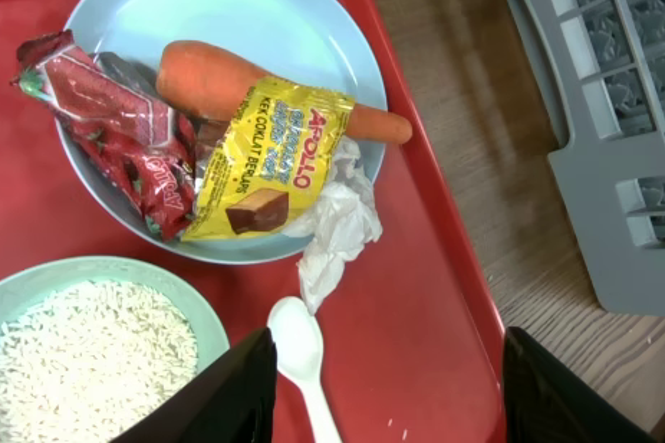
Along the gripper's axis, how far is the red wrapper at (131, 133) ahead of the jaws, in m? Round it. 0.14 metres
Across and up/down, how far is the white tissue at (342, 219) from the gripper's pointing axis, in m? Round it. Left by 0.03 metres / down by 0.05 metres
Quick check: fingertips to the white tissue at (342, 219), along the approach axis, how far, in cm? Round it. 14 centimetres
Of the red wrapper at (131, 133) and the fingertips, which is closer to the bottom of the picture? The fingertips
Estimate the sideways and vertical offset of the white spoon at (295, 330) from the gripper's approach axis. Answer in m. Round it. Left by 0.06 metres / down by 0.13 metres
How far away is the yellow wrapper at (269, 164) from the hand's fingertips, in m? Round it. 0.14 metres
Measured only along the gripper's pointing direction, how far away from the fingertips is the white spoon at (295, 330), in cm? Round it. 14 centimetres
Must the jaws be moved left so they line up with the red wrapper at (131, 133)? Yep
